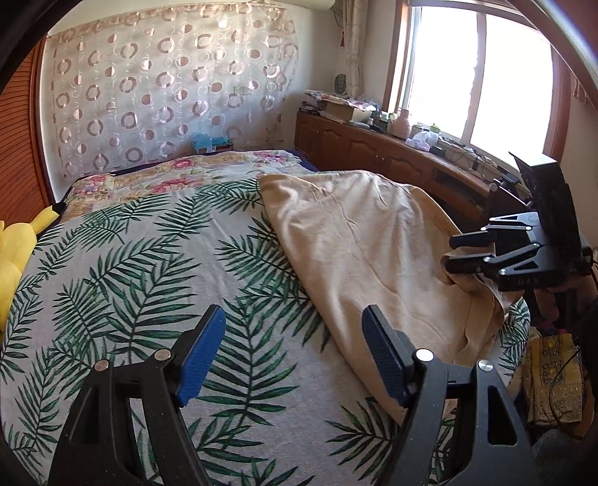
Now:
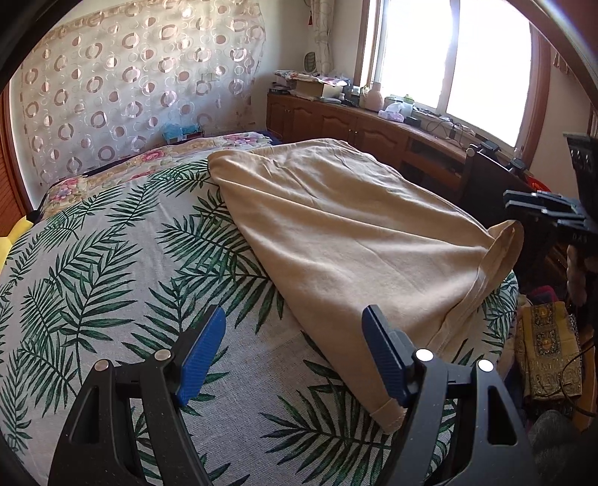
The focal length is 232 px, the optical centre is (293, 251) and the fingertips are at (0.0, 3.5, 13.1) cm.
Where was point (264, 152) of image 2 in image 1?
[312, 179]
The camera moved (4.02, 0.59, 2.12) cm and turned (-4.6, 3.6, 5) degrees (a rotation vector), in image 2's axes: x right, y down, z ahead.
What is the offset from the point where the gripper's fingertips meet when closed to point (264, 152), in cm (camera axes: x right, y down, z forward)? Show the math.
Match in image 1: (312, 179)
Lens distortion: too large to triangulate
Depth ≈ 32.1 cm
Right of the camera ≈ -4.4 cm
Down from the camera ≈ -14.6 cm
From the fingertips = (right, down, depth) − fingertips = (-4.4, -14.6, 32.1) − (0.0, 3.5, 13.1) = (-4.4, -18.1, 19.0) cm
Between the fingers? no
